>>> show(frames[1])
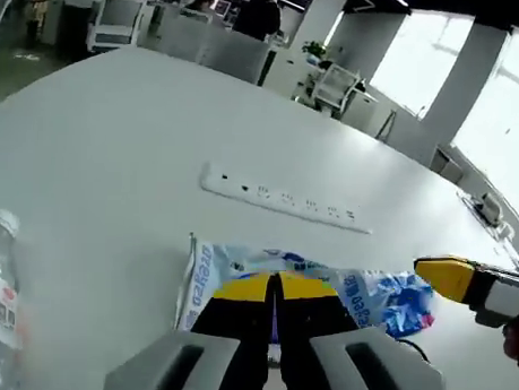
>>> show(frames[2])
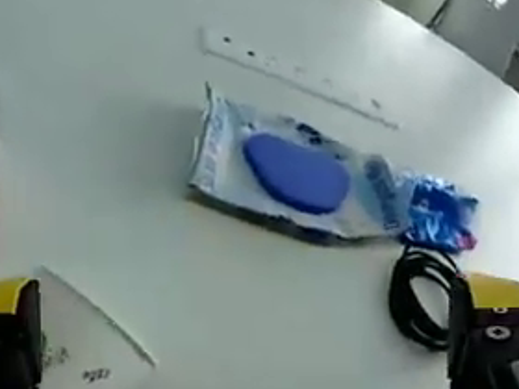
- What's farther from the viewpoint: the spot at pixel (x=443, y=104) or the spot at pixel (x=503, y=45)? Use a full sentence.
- Measured from the camera, the farther of the spot at pixel (x=443, y=104) and the spot at pixel (x=503, y=45) is the spot at pixel (x=503, y=45).
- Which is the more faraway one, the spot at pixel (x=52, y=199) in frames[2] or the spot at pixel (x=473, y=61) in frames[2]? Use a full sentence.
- Between the spot at pixel (x=52, y=199) in frames[2] and the spot at pixel (x=473, y=61) in frames[2], the more distant from the lens is the spot at pixel (x=473, y=61) in frames[2].
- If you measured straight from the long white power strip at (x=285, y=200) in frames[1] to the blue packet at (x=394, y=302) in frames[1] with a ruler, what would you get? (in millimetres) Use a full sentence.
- The actual distance between the long white power strip at (x=285, y=200) in frames[1] and the blue packet at (x=394, y=302) in frames[1] is close to 220 mm.
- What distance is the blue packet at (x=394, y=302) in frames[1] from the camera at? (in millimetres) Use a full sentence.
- The camera depth at the blue packet at (x=394, y=302) in frames[1] is 257 mm.
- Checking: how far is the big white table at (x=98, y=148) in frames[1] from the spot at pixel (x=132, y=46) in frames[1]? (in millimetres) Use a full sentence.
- A string stretched from the big white table at (x=98, y=148) in frames[1] to the spot at pixel (x=132, y=46) in frames[1] would measure 650 mm.
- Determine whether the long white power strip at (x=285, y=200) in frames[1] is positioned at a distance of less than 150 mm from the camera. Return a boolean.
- False
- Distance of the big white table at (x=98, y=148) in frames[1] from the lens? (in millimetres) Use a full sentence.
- The distance between the camera and the big white table at (x=98, y=148) in frames[1] comes out to 272 mm.
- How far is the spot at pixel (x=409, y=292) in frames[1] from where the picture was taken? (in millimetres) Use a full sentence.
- The spot at pixel (x=409, y=292) in frames[1] lies at roughly 264 mm from the camera.
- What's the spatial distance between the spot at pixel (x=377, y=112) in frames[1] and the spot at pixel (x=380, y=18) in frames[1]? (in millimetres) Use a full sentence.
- Measured in 3D, the distance from the spot at pixel (x=377, y=112) in frames[1] to the spot at pixel (x=380, y=18) in frames[1] is 2566 mm.
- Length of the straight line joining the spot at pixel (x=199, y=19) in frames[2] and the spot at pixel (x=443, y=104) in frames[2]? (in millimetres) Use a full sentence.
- The Euclidean distance from the spot at pixel (x=199, y=19) in frames[2] to the spot at pixel (x=443, y=104) in frames[2] measures 493 mm.
